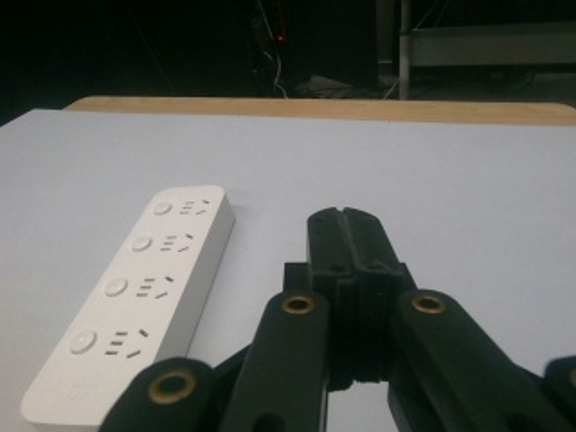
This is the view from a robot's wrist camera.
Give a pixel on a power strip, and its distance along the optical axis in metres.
x=137, y=288, 0.27 meters
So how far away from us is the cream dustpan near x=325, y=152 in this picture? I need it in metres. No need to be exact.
Not in this picture
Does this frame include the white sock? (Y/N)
N
